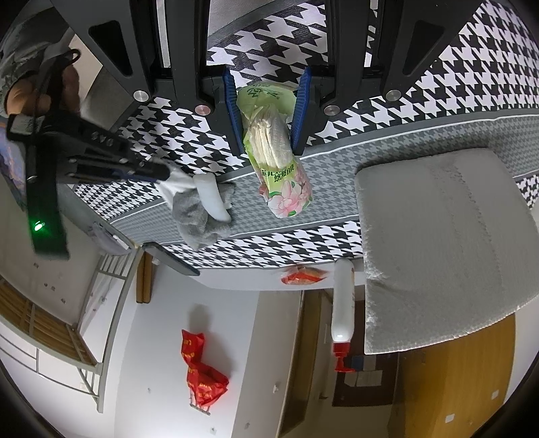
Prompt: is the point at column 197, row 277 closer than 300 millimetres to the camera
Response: nope

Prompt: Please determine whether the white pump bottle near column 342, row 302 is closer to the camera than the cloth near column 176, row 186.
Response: nope

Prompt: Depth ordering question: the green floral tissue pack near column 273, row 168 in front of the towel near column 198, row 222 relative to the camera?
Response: yep

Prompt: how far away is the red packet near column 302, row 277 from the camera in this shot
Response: Close to 380 millimetres.

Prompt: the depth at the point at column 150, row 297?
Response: Depth: 1851 millimetres.

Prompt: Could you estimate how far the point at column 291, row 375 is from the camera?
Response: Roughly 1570 millimetres from the viewpoint.

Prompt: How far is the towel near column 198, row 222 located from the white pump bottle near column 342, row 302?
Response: Best guess: 250 millimetres.

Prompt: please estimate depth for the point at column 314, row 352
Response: That's 2118 millimetres.

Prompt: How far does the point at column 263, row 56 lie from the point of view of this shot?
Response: It's about 123 millimetres away.

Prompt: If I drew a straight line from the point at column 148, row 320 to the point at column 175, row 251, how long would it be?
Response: Approximately 1929 millimetres.

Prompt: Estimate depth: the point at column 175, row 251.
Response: It's about 448 millimetres away.

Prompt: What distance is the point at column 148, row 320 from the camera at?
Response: The depth is 1654 millimetres.

